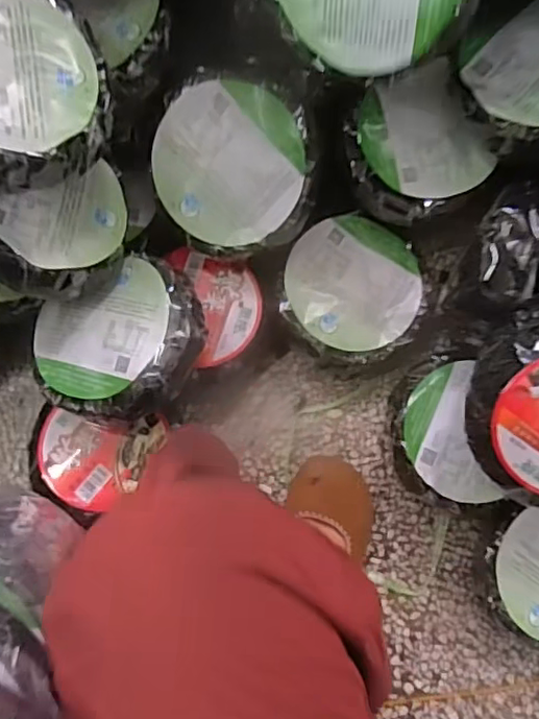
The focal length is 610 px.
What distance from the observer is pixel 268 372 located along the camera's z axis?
0.743 meters

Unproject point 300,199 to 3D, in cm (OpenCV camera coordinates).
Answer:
(3.3, -15.7, 63.9)

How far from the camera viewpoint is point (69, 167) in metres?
0.539

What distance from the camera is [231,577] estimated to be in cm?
25.6

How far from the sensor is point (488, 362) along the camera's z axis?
1.853 feet

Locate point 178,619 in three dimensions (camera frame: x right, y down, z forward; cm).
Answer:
(-3.7, 10.6, 24.2)

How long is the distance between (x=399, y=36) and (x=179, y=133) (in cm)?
23.2

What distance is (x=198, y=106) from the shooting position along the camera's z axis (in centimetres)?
64.0

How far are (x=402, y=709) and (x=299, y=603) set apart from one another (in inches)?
19.47

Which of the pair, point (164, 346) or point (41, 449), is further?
point (41, 449)

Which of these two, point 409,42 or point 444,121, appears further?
point 444,121

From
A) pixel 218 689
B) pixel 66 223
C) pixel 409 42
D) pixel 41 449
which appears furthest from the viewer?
pixel 41 449

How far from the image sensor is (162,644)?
9.42 inches

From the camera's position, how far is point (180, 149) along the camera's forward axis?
0.647 meters

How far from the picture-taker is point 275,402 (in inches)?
28.95

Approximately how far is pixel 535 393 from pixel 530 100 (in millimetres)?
280

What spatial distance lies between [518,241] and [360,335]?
0.610 feet

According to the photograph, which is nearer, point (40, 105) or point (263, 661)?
point (263, 661)

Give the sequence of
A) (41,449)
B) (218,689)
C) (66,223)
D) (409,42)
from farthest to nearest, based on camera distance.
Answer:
(41,449) → (66,223) → (409,42) → (218,689)

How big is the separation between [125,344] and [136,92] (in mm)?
241

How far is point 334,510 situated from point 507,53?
0.481 m

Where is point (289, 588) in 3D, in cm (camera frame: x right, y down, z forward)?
(0.9, 10.4, 26.9)

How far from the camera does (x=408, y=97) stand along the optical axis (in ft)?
2.205
